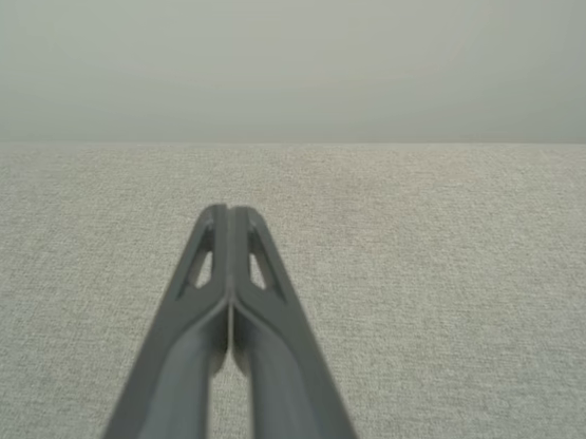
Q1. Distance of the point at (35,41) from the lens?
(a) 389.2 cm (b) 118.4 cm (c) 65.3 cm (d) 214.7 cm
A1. (c) 65.3 cm

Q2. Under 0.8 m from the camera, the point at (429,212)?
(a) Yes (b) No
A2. (a) Yes

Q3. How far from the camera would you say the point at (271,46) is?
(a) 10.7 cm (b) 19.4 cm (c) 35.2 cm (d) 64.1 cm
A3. (d) 64.1 cm

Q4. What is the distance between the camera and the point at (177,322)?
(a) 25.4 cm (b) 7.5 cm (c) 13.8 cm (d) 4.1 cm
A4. (b) 7.5 cm

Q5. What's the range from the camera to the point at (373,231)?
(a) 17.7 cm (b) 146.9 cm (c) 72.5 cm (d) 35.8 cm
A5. (d) 35.8 cm

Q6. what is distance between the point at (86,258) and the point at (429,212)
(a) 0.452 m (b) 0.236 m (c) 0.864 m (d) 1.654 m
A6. (b) 0.236 m

